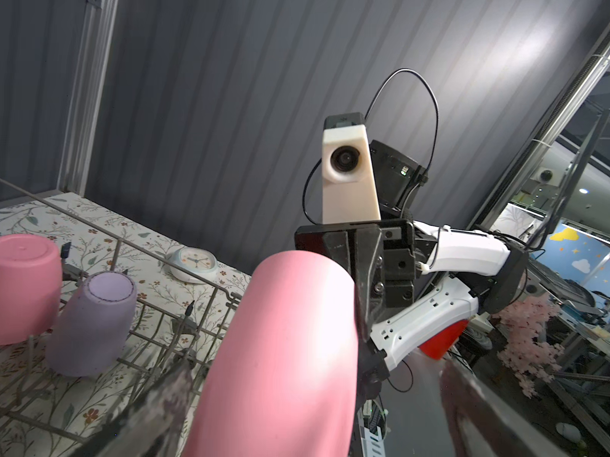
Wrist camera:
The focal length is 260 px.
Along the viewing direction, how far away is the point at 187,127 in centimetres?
About 64.9 cm
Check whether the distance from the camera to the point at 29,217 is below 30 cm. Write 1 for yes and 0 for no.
0
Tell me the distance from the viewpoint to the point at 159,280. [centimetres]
About 56.4 cm
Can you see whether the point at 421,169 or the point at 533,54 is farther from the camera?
The point at 533,54
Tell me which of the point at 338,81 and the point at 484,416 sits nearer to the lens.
The point at 484,416
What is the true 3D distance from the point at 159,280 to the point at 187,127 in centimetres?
About 35.2 cm
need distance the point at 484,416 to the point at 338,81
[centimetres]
About 64.6 cm
